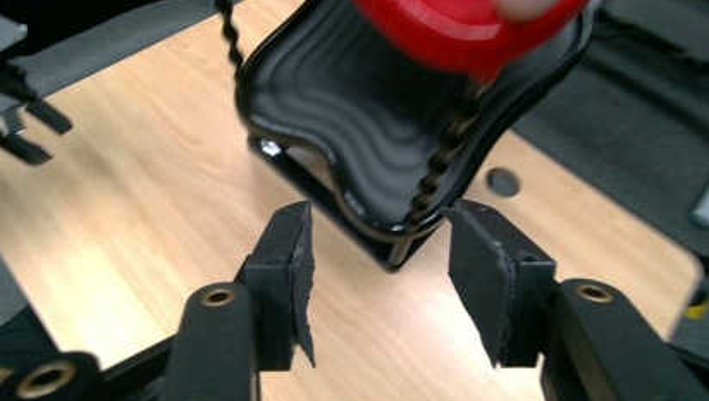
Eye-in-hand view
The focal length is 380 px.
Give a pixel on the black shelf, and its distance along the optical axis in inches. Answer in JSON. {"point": [348, 126], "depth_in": 14.1}
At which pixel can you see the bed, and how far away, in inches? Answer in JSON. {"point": null, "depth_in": null}
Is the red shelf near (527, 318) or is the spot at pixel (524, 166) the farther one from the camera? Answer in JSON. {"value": null}
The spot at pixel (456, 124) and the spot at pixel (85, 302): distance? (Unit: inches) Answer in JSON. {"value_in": 16.5}
